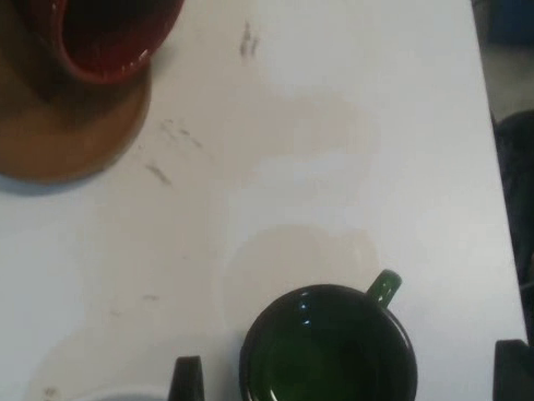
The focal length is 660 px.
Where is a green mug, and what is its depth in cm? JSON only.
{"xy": [329, 374], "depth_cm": 40.5}
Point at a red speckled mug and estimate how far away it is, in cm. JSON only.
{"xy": [104, 37], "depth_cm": 44.6}
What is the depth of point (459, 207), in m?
0.446
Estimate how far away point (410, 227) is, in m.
0.445
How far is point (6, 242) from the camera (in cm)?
46.5
